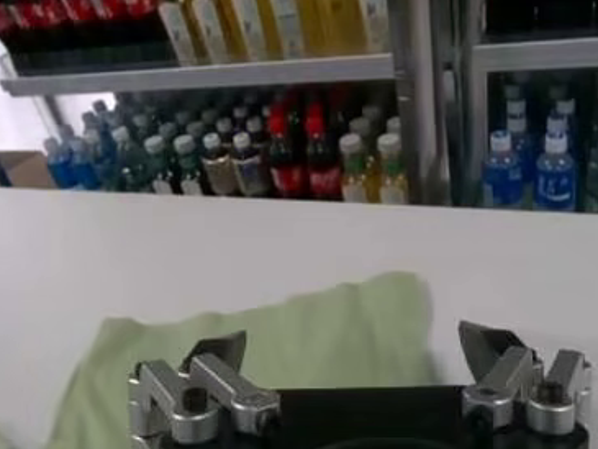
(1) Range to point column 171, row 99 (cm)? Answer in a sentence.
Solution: From the lens, point column 171, row 99 is about 126.6 centimetres away.
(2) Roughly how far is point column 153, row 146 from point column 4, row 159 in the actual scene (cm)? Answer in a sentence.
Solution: The distance from point column 153, row 146 to point column 4, row 159 is 141.8 centimetres.
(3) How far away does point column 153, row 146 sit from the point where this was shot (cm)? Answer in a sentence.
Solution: In camera coordinates, point column 153, row 146 has a depth of 113.0 centimetres.
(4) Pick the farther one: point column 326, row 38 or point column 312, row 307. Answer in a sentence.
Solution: As for point column 326, row 38 and point column 312, row 307, the farther away is point column 326, row 38.
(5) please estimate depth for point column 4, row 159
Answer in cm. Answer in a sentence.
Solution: Point column 4, row 159 appears at a camera distance of 224.4 centimetres.
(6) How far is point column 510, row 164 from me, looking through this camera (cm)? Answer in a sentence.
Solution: The depth at point column 510, row 164 is 82.3 centimetres.
